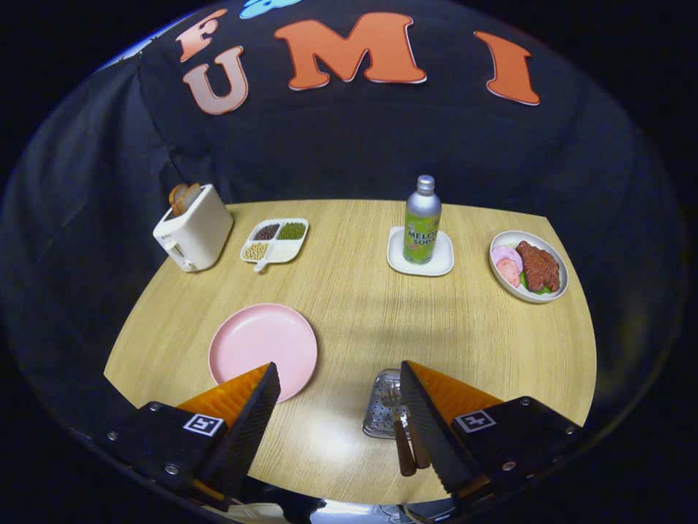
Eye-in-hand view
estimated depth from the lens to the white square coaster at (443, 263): 445 mm
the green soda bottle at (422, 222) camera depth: 364 mm
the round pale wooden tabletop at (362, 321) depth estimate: 386 mm
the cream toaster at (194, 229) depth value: 447 mm
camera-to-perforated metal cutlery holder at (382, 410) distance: 251 mm
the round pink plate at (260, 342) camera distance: 369 mm
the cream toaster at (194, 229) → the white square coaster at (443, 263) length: 535 mm
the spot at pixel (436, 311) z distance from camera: 380 mm
